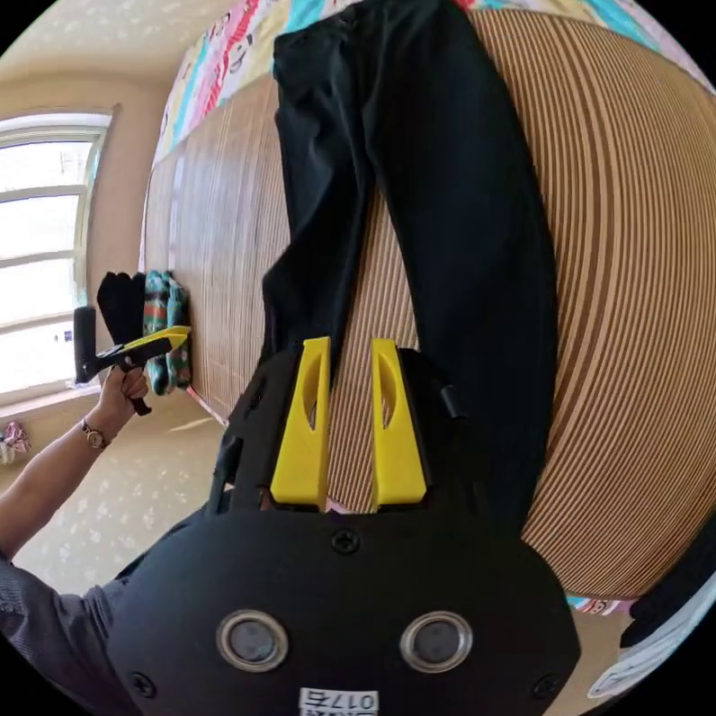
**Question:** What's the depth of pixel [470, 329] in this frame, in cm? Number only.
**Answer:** 22.5

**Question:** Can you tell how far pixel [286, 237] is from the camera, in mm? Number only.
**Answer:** 329

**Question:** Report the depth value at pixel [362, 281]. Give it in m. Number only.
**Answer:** 0.294

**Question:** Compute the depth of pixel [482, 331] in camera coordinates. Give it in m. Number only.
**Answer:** 0.221

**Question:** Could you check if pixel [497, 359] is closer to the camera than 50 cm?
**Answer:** yes

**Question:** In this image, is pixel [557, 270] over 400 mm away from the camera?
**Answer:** no

